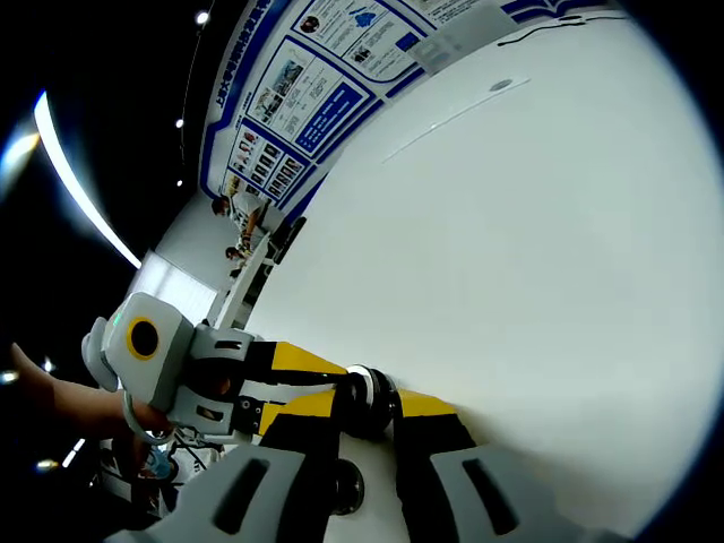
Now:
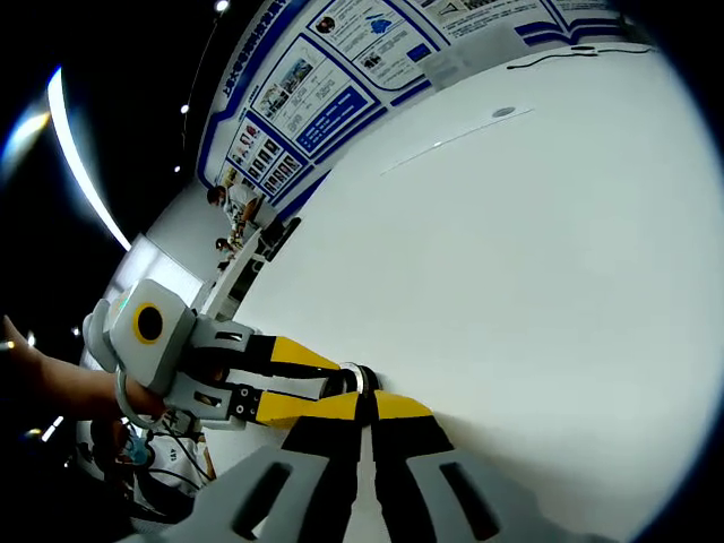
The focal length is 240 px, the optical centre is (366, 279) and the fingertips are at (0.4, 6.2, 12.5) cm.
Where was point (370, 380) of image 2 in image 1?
[381, 383]
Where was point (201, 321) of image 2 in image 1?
[201, 331]
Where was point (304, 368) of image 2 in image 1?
[309, 374]
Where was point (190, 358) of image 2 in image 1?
[191, 370]
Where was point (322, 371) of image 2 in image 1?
[329, 377]
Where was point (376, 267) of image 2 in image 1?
[382, 258]
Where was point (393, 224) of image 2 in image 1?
[397, 211]
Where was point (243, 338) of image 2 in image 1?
[243, 346]
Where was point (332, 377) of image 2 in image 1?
[340, 382]
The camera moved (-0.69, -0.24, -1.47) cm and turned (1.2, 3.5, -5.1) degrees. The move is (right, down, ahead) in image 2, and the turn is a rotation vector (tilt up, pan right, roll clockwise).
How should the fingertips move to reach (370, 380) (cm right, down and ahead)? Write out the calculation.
Match in image 1: (381, 383)
Lens distortion: small
Without the rotation = (381, 383) rotated by (-1.2, -3.5, 5.1) degrees = (357, 389)
Disparity in x = 357 − 370 = -13 px
Pixels from centre = 357 − 366 = -9 px
Depth = (focal length × move right − pixels from centre × move ahead) / disparity = (240 × (-0.69) − (-9) × (-1.47)) / (-13) = (-165.6 − 13.23) / (-13) = -178.83 / (-13) = 13.8 cm
Right of the camera ≈ 0.2 cm
Down from the camera ≈ 6.2 cm
From the fingertips = (right, down, depth) − fingertips = (0.2, 6.2, 13.8) − (0.4, 6.2, 12.5) = (-0.2, 0.0, 1.3) cm
Between the fingers? maybe
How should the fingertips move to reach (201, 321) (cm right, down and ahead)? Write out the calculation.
Match in image 1: (201, 331)
Lens distortion: significant, but it mostly cancels in the depth
Without the rotation = (201, 331) rotated by (-1.2, -3.5, 5.1) degrees = (173, 322)
Disparity in x = 173 − 201 = -28 px
Pixels from centre = 173 − 366 = -193 px
Depth = (focal length × move right − pixels from centre × move ahead) / disparity = (240 × (-0.69) − (-193) × (-1.47)) / (-28) = (-165.6 − 283.71) / (-28) = -449.31 / (-28) = 16.0 cm
Right of the camera ≈ -13.4 cm
Down from the camera ≈ 3.5 cm
From the fingertips = (right, down, depth) − fingertips = (-13.4, 3.5, 16.0) − (0.4, 6.2, 12.5) = (-13.8, -2.7, 3.5) cm
Between the fingers? no
